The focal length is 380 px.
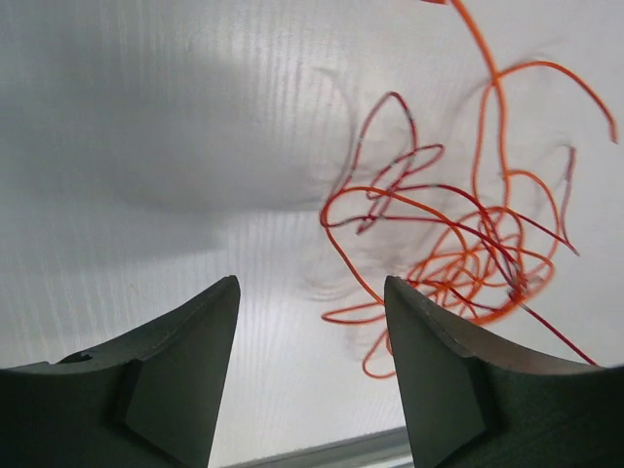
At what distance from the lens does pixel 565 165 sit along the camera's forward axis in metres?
0.207

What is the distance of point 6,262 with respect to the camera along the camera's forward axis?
137 millimetres

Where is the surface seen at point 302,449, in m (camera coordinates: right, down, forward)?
(-0.008, 0.140, 0.254)

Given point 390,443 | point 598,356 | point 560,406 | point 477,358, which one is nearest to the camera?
point 560,406

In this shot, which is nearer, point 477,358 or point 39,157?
point 477,358

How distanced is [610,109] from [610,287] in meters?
0.151

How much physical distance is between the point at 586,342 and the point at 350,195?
0.276 metres

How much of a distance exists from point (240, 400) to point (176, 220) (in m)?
0.114

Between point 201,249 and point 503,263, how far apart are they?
0.175 meters

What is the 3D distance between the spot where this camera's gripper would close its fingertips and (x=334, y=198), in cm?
4.2

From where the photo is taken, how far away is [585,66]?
0.180 metres

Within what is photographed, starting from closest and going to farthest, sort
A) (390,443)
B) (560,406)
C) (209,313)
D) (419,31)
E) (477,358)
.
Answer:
(560,406) → (477,358) → (209,313) → (419,31) → (390,443)

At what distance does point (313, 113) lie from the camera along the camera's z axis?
0.486 ft

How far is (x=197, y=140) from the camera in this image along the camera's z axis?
0.455ft

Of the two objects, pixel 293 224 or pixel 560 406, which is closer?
pixel 560 406

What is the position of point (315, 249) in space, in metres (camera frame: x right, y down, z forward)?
(0.001, 0.004, 0.178)

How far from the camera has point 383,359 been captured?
23.5 cm

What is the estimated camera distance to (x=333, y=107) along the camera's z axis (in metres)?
0.150

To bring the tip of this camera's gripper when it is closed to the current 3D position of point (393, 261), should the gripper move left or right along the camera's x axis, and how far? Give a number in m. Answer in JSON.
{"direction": "right", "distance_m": 0.043}

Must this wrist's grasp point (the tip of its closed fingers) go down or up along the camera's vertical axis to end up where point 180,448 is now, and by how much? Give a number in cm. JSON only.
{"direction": "down", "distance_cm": 3.1}

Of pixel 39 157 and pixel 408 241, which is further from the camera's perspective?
pixel 408 241

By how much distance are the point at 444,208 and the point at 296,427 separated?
16.1 centimetres

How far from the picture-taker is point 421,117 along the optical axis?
0.539 feet

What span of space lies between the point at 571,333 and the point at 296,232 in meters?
0.260

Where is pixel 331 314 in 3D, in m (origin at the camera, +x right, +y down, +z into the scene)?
(0.009, 0.039, 0.202)

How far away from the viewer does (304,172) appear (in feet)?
0.519

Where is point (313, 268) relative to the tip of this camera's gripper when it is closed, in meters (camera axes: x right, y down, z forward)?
(0.001, -0.004, 0.034)
